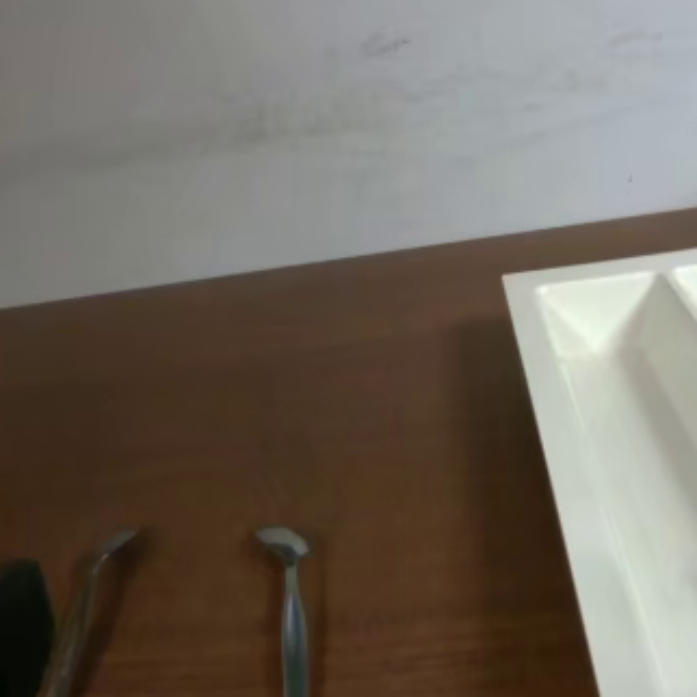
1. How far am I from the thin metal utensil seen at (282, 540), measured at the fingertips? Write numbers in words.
twenty-five centimetres
